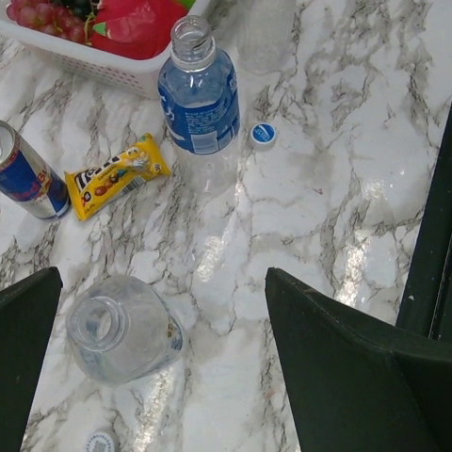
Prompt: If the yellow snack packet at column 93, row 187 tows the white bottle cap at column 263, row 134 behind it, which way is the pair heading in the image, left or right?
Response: Left

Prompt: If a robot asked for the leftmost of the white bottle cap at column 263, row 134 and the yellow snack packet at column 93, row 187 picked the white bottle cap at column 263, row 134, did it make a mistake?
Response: Yes

